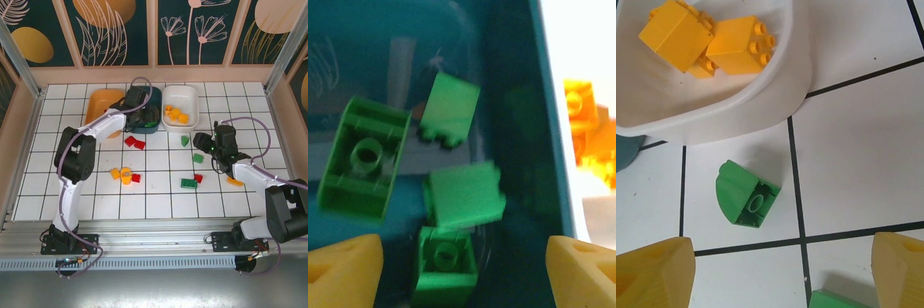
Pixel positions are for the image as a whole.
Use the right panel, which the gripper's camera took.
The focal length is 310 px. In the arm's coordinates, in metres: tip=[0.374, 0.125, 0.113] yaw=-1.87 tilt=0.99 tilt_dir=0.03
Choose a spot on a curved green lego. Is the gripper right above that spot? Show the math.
Curved green lego: pixel (745, 193)
Spot straight below the gripper: (861, 266)
Offset right in the picture ≈ -0.057 m
Offset up in the picture ≈ 0.041 m
Picture right, in the arm's axes = (cos(yaw), sin(yaw)) = (cos(-1.87), sin(-1.87)) = (-0.295, -0.956)
Picture up, in the arm's axes = (-sin(yaw), cos(yaw)) = (0.956, -0.295)
Move = offset right × picture right + offset up × picture up = -0.057 × (-0.295, -0.956) + 0.041 × (0.956, -0.295) = (0.056, 0.042) m
Goal = tip + move = (0.374, 0.125) + (0.056, 0.042) = (0.430, 0.167) m
Length of the move = √(0.056² + 0.042²) = 0.070 m
Lined up (within 0.02 m)? 0.070 ≥ 0.02, so no
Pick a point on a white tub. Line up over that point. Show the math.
White tub: pixel (790, 40)
Spot straight below the gripper: (861, 266)
Offset right in the picture ≈ -0.007 m
Offset up in the picture ≈ 0.112 m
Picture right, in the arm's axes = (cos(yaw), sin(yaw)) = (cos(-1.87), sin(-1.87)) = (-0.295, -0.956)
Picture up, in the arm's axes = (-sin(yaw), cos(yaw)) = (0.956, -0.295)
Move = offset right × picture right + offset up × picture up = -0.007 × (-0.295, -0.956) + 0.112 × (0.956, -0.295) = (0.109, -0.026) m
Goal = tip + move = (0.374, 0.125) + (0.109, -0.026) = (0.483, 0.099) m
Length of the move = √(0.109² + (-0.026)²) = 0.112 m
Lined up to begin with (within 0.02 m)? 0.112 ≥ 0.02, so no
